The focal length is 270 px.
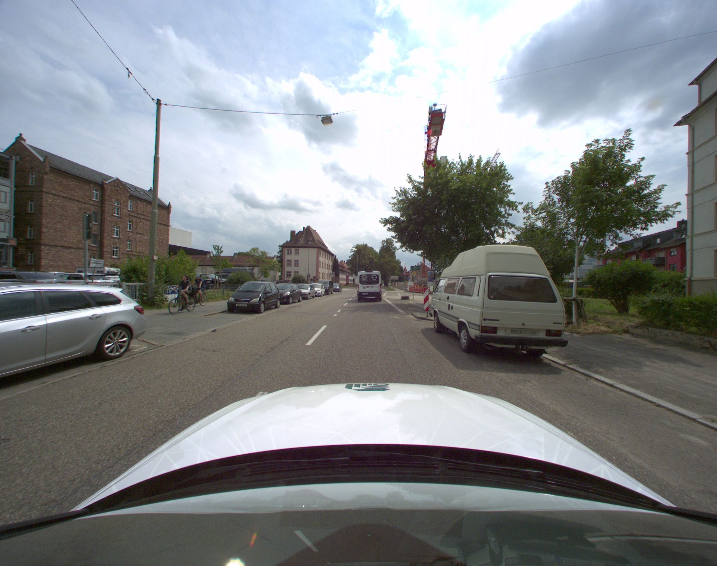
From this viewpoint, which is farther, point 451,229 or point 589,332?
point 451,229

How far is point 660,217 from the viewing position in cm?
742

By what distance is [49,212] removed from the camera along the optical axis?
40.1 m

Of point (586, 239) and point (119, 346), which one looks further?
point (586, 239)

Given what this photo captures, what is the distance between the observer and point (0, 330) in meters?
3.74

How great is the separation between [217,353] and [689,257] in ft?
97.7

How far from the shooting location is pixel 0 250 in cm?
3492

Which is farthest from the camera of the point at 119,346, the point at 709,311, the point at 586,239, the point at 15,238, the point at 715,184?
the point at 15,238

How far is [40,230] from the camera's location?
3936cm

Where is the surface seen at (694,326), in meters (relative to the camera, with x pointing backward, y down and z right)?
(-6.86, 1.14, 8.47)

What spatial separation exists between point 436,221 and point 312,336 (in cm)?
1636

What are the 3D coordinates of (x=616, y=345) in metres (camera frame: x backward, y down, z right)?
(-6.96, 1.63, 6.56)

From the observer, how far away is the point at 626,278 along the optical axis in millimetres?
11124

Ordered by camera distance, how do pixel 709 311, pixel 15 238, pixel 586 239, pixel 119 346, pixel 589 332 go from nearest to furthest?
1. pixel 119 346
2. pixel 709 311
3. pixel 589 332
4. pixel 586 239
5. pixel 15 238

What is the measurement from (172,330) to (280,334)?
355 centimetres

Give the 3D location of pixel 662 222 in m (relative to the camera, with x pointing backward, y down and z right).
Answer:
(-7.36, -1.61, 8.19)

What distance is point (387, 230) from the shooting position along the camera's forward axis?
2023 cm

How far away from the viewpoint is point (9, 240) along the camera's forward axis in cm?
3584

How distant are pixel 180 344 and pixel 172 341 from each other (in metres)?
0.50

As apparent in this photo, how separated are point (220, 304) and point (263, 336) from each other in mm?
10646

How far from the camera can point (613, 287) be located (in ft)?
38.4

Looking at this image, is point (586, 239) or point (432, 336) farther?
point (586, 239)

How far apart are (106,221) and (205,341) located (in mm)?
59324
